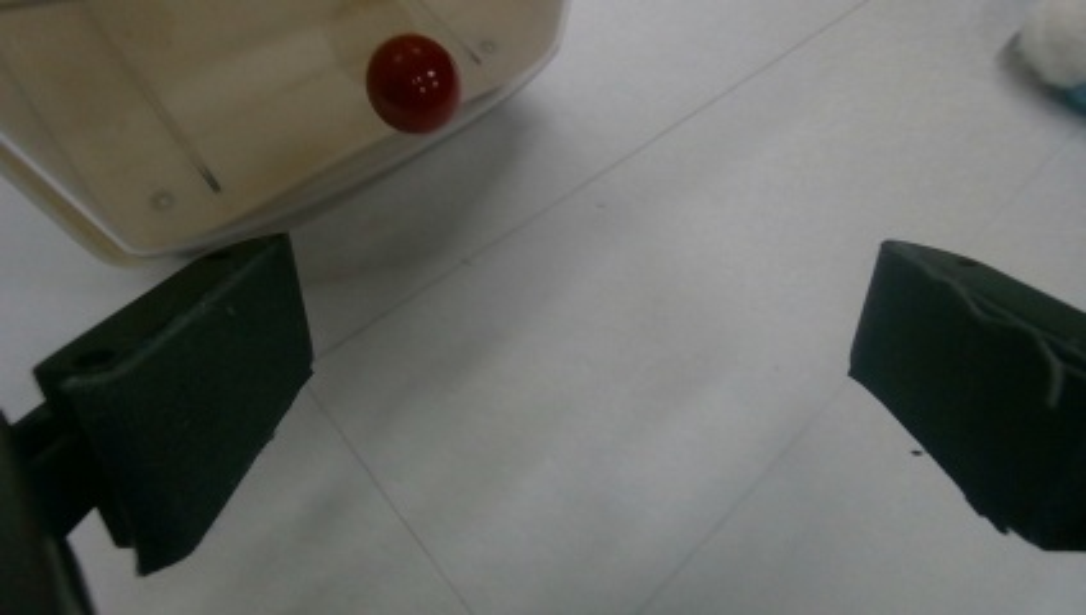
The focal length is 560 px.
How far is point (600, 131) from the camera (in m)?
0.18
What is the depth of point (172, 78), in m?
0.14
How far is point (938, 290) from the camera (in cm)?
7.2
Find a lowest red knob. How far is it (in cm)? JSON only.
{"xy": [413, 83], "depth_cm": 10.0}
